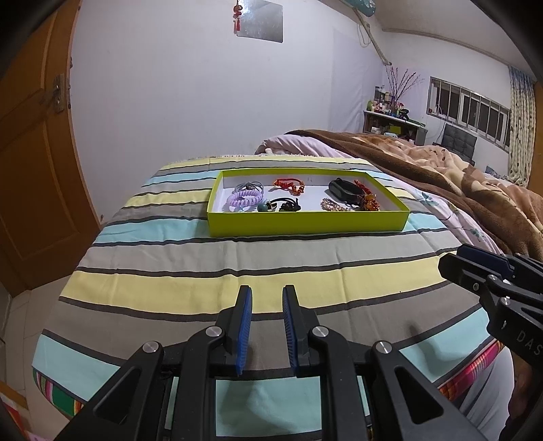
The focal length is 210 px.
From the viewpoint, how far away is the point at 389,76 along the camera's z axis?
175.3 centimetres

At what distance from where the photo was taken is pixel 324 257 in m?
0.22

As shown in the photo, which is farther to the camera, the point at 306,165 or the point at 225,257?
the point at 306,165

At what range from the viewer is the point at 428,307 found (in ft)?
0.53

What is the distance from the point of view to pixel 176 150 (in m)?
1.16

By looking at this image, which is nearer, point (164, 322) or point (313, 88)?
point (164, 322)

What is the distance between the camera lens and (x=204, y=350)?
0.07 metres

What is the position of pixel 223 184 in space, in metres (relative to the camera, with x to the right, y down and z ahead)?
(-0.081, -0.093, 0.358)

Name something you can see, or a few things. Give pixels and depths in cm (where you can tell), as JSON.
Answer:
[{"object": "teal bead", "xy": [263, 207]}, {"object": "lilac coil band", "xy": [244, 198]}, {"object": "lime-green tray", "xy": [304, 222], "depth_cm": 24.3}, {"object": "pale bead chain", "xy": [335, 204]}, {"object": "striped bedspread", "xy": [203, 271], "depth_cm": 20.3}, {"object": "red knotted cord", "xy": [288, 185]}]

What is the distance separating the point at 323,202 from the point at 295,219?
0.10 m

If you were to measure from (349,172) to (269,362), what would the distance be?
35.6 centimetres

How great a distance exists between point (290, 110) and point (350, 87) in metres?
0.94

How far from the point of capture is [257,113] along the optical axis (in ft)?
4.38

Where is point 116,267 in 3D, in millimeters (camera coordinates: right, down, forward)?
(-181, 36, 196)

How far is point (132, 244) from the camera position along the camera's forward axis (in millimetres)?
232

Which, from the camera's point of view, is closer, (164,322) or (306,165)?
(164,322)

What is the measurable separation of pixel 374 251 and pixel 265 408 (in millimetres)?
208

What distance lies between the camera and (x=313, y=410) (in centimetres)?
9.9
